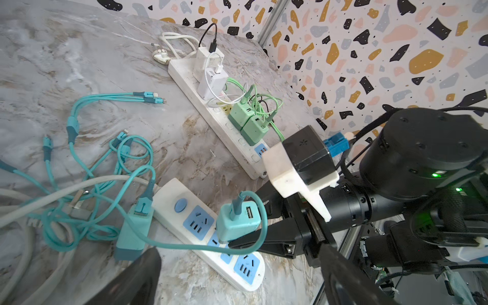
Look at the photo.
* **end effector to the teal plug at (x=237, y=220) axial:** 2.5 in.
* **shift to point the jaws at the long white power strip at (x=184, y=76):** 4.7 in left, then 2.7 in up.
* **the long white power strip at (x=184, y=76) along-axis offset from the gripper tips:** 13.1 in.
